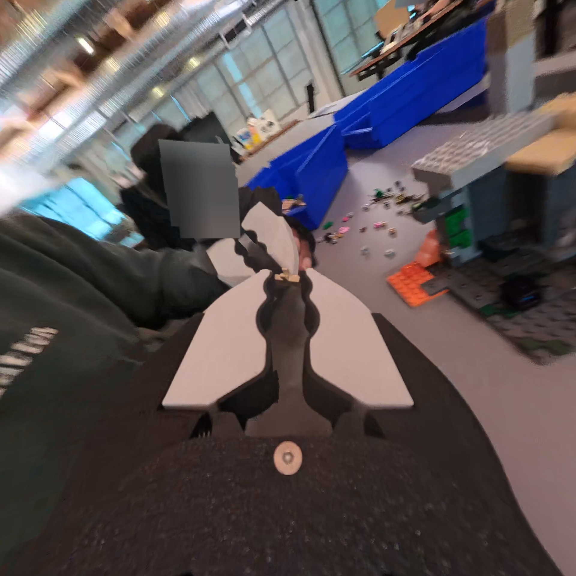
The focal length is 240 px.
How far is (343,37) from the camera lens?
477.7cm

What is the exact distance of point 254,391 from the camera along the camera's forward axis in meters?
0.069

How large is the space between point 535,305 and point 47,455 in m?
0.355

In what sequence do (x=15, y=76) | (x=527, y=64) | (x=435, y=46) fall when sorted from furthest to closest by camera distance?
(x=15, y=76) → (x=435, y=46) → (x=527, y=64)

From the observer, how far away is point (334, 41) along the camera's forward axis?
474.9 cm

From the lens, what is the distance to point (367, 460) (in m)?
0.049

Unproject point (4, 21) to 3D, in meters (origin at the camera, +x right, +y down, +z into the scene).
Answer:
(-3.157, -2.976, 2.695)

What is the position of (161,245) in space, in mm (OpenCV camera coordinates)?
(-663, -225, 1270)

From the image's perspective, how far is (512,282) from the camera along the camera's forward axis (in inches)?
6.50

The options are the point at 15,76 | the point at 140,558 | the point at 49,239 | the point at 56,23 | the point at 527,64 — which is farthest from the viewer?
the point at 15,76

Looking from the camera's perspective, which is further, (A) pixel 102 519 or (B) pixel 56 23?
(B) pixel 56 23

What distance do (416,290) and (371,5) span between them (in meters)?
7.178

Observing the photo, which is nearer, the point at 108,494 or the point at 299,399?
the point at 108,494

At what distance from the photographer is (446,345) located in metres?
0.177

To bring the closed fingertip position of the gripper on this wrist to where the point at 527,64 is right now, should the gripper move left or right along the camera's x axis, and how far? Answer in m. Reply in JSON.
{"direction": "right", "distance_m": 0.154}

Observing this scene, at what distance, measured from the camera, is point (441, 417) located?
0.060 m

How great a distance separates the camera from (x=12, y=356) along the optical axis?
7.46 inches

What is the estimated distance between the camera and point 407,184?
0.385m

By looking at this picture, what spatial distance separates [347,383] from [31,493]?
23.3 centimetres

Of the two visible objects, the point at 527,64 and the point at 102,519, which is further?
the point at 527,64

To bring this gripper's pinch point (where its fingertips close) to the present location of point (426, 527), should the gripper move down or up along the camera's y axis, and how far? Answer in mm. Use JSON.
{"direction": "down", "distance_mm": 49}

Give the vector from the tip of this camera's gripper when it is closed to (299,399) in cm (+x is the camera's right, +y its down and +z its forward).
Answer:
(1.0, 10.4, 6.3)

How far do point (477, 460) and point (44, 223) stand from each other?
0.444 meters

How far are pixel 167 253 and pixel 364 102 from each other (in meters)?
0.686

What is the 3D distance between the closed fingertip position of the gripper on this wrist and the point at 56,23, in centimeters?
415.0

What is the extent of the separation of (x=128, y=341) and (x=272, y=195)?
236mm

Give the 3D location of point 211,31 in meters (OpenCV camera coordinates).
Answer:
(-1.393, -4.702, 4.428)
